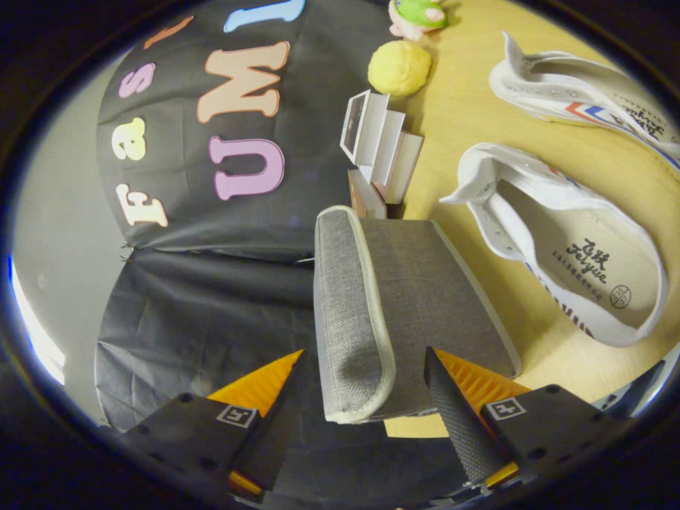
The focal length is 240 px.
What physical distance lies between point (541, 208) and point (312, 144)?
858mm

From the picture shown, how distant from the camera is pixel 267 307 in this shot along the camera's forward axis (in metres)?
0.95

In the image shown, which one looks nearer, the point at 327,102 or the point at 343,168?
the point at 327,102

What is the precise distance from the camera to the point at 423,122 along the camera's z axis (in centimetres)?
36.9

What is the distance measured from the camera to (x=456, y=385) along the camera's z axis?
8.5cm

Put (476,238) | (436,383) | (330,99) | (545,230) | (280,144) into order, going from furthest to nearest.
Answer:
(280,144) → (330,99) → (476,238) → (545,230) → (436,383)

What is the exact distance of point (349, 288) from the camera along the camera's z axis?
0.20m

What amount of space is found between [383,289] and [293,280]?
89.9 cm

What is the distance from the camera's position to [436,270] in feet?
0.82

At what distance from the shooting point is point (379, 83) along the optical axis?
1.152 ft

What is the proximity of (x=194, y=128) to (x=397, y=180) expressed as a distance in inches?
33.87

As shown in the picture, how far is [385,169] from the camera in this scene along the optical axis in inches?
16.91

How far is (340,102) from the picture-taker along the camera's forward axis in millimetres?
690

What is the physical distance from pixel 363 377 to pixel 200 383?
86.9 cm

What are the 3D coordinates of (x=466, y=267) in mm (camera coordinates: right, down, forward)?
(154, 17, 261)

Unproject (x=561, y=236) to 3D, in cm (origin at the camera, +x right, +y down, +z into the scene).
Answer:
(17.7, -2.0, 13.0)

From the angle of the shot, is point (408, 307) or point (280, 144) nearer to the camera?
point (408, 307)

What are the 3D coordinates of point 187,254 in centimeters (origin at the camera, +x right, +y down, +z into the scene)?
(-79.7, -0.8, 106.2)

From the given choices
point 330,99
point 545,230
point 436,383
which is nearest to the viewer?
point 436,383

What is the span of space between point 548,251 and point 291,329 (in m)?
0.91

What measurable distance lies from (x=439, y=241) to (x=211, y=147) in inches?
37.53

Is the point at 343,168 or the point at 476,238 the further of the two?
the point at 343,168

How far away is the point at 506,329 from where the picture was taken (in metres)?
0.19
